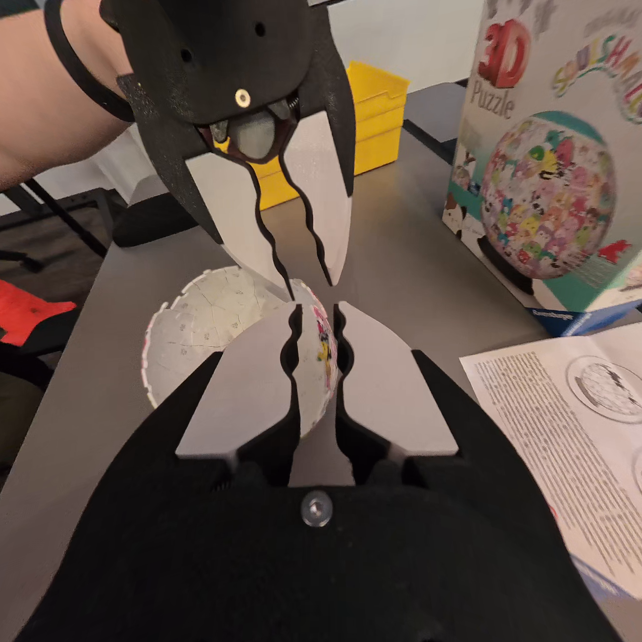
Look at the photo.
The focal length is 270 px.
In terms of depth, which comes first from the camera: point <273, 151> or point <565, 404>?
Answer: Point <273, 151>.
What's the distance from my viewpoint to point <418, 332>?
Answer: 255 millimeters.
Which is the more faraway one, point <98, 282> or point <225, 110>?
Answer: Point <98, 282>.
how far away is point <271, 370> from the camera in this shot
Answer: 87 millimeters.
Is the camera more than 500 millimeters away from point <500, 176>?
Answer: No.
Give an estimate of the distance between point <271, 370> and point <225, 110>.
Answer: 111 millimeters.
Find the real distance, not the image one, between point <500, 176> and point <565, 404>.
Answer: 189 millimeters.
